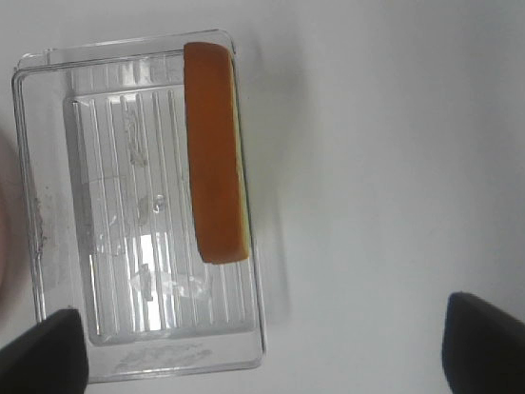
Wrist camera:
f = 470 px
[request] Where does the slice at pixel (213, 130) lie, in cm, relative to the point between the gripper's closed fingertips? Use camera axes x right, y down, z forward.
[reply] [-1.9, -6.6, 8.1]
